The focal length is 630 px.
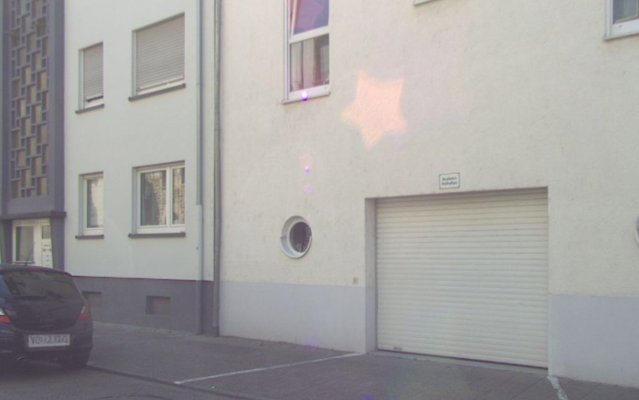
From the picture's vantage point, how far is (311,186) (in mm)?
10127

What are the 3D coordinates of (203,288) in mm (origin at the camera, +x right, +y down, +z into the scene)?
(-2141, 1582, 11546)

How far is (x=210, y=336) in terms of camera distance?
11036 millimetres

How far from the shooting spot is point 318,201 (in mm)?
10016

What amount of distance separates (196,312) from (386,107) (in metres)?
5.09

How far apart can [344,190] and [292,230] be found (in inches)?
53.3

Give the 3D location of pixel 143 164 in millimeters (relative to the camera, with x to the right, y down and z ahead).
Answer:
(-3589, -695, 12830)

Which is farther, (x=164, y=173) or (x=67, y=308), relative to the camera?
(x=164, y=173)

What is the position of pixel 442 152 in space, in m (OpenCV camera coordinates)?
(1.69, -0.63, 8.78)

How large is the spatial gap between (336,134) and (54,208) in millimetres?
7913

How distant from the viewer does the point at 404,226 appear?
30.9 ft

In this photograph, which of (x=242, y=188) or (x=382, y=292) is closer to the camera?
(x=382, y=292)

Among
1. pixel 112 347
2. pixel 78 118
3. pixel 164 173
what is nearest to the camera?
pixel 112 347

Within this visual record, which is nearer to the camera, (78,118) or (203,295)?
(203,295)

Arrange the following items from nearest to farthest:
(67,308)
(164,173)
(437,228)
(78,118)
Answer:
1. (67,308)
2. (437,228)
3. (164,173)
4. (78,118)

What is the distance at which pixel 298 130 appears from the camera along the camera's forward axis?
1037 cm

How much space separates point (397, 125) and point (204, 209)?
4.22 m

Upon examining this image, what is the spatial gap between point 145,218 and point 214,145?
2817mm

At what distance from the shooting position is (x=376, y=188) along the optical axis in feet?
30.8

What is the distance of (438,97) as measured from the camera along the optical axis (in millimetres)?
8845

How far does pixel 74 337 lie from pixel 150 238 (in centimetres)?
437

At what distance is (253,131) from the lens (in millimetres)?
11003

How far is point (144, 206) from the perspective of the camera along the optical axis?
43.6 ft
